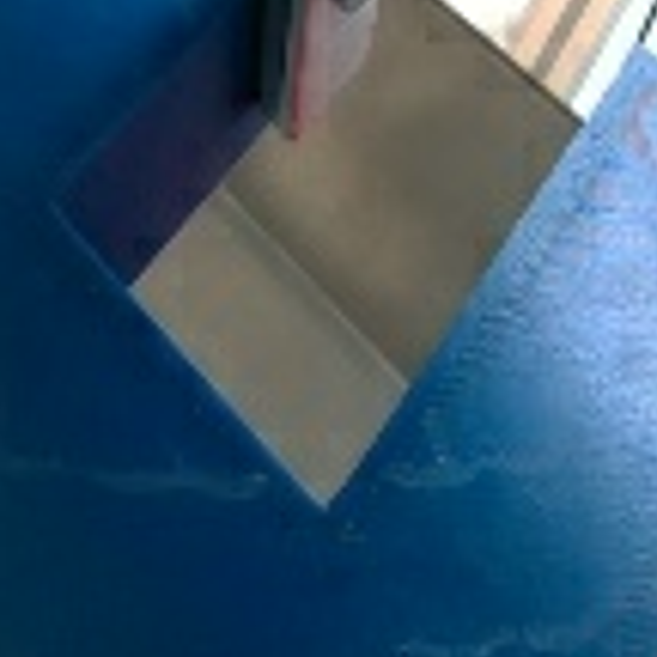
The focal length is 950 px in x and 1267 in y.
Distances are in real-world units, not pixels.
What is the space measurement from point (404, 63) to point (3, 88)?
47.3cm

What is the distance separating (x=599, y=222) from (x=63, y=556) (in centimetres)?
6.5

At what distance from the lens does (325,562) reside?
3.72 inches

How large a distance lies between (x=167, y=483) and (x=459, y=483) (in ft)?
0.095

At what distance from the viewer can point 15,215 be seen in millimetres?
103

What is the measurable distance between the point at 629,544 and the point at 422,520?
20 millimetres

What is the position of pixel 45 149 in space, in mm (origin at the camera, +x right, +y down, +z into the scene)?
(-33, -16, 107)

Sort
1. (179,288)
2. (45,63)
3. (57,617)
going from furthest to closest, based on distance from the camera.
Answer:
(179,288), (45,63), (57,617)

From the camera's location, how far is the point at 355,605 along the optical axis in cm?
9.3

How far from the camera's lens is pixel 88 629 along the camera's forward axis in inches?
3.50

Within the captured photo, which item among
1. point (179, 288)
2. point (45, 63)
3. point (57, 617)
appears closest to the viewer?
point (57, 617)

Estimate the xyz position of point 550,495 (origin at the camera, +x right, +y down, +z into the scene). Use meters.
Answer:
(0.021, 0.012, 0.100)

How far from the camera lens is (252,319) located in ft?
1.546

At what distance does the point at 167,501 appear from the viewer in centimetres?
9.5

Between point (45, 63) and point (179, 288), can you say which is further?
point (179, 288)

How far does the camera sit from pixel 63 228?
0.104 metres

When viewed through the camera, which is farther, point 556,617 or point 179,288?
point 179,288

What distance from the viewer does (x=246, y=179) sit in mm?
583

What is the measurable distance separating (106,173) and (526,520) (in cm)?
5.5

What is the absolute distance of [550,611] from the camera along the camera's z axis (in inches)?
3.78

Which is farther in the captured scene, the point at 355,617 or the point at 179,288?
the point at 179,288

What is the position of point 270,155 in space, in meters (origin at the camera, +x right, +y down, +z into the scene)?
(-0.036, -0.080, 0.581)
